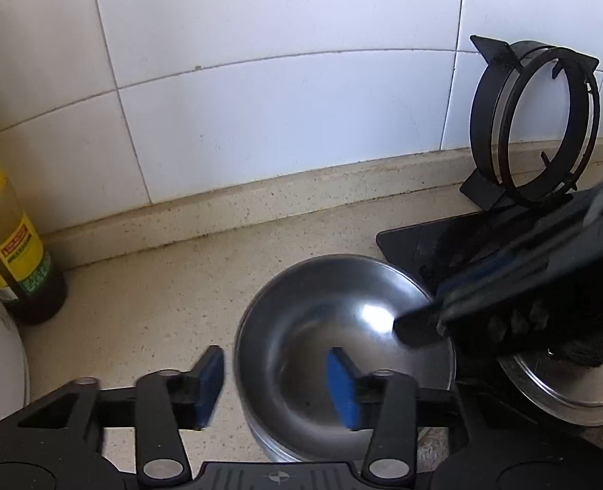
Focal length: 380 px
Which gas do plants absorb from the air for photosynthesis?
Carbon dioxide
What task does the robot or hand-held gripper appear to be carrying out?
It appears to be handling a metal bowl or pot on a kitchen counter.
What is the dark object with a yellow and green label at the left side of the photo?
It is a bottle containing a dark liquid.
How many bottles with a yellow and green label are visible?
There is one such bottle visible.
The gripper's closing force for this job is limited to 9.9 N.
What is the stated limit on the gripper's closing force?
9.9 N
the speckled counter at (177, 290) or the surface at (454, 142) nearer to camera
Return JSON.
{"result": "speckled counter at (177, 290)"}
